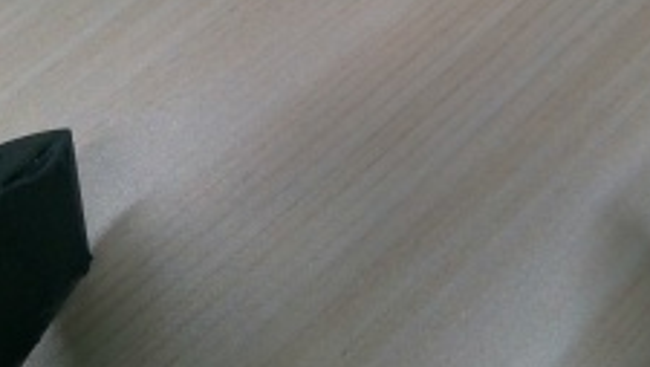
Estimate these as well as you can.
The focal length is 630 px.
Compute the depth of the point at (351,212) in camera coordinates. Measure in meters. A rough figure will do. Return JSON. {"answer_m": 0.10}
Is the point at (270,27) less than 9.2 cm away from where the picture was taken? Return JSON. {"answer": false}
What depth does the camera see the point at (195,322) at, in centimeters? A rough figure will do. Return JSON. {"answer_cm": 10}
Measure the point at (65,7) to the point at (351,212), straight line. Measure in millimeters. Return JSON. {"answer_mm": 68}
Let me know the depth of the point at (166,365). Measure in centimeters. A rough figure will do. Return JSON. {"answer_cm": 10}
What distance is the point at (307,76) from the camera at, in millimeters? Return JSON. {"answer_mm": 112}
